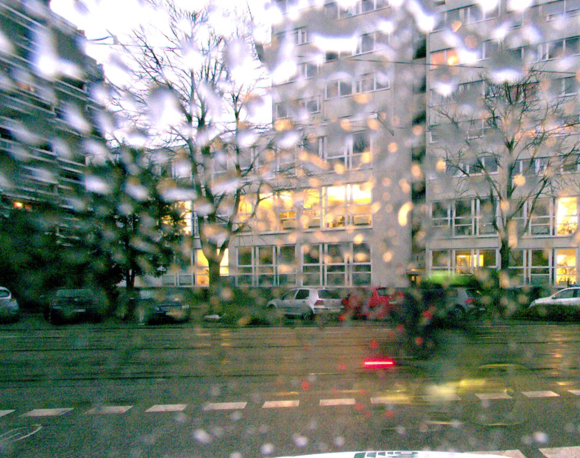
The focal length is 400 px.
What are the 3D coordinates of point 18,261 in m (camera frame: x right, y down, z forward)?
(-15.37, 2.19, 27.45)

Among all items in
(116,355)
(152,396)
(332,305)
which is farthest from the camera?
(332,305)

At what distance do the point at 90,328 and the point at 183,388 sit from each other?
36.9 feet

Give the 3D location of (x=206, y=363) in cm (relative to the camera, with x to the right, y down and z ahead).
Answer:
(-153, 249, 766)

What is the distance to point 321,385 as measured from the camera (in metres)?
5.76

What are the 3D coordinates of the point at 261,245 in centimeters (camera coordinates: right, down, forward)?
(-180, 118, 2929)

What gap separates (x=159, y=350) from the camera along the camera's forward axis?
9.59 m

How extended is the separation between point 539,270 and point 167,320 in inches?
983

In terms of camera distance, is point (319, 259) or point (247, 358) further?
point (319, 259)

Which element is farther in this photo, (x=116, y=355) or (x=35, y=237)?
(x=35, y=237)

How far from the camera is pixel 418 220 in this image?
30902 mm

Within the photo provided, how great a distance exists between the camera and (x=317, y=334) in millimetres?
11861

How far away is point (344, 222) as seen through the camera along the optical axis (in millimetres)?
26777

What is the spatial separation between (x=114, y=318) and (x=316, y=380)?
16266 mm

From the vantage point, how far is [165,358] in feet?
28.0

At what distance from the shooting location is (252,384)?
236 inches

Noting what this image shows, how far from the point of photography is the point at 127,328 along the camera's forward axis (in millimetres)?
15681

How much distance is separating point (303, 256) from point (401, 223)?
7824mm

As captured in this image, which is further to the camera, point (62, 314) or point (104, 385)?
point (62, 314)

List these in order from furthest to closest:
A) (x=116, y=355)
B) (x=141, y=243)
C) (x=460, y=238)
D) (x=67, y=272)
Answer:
(x=460, y=238)
(x=67, y=272)
(x=141, y=243)
(x=116, y=355)

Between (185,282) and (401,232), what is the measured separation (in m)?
17.1

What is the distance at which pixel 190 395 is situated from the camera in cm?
570

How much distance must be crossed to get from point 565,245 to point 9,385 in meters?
30.4
